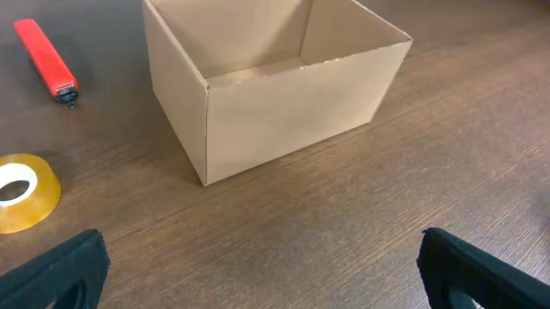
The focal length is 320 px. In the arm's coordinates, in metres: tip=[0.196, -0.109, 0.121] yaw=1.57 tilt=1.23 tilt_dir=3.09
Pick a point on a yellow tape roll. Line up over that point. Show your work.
Yellow tape roll: pixel (3, 216)
Spot straight below the gripper: below the picture
Offset right in the picture ≈ -0.157 m
Offset up in the picture ≈ 0.063 m
Picture right, in the arm's axes = (cos(yaw), sin(yaw)) = (cos(1.57), sin(1.57)) = (0.001, 1.000)
Picture up, in the arm's axes = (-sin(yaw), cos(yaw)) = (-1.000, 0.001)
Move = offset right × picture right + offset up × picture up = -0.157 × (0.001, 1.000) + 0.063 × (-1.000, 0.001) = (-0.063, -0.157) m
Goal = tip + move = (0.196, -0.109) + (-0.063, -0.157) = (0.133, -0.266) m
Length of the move = √((-0.063)² + (-0.157)²) = 0.169 m
Lined up before moving (within 0.02 m)? 0.169 ≥ 0.02, so no
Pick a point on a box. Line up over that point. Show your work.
Box: pixel (276, 56)
Spot straight below the gripper: below the picture
Offset right in the picture ≈ 0.029 m
Offset up in the picture ≈ 0.296 m
Picture right, in the arm's axes = (cos(yaw), sin(yaw)) = (cos(1.57), sin(1.57)) = (0.001, 1.000)
Picture up, in the arm's axes = (-sin(yaw), cos(yaw)) = (-1.000, 0.001)
Move = offset right × picture right + offset up × picture up = 0.029 × (0.001, 1.000) + 0.296 × (-1.000, 0.001) = (-0.296, 0.029) m
Goal = tip + move = (0.196, -0.109) + (-0.296, 0.029) = (-0.100, -0.080) m
Length of the move = √((-0.296)² + 0.029²) = 0.297 m
Lined up before moving (within 0.02 m)? 0.297 ≥ 0.02, so no
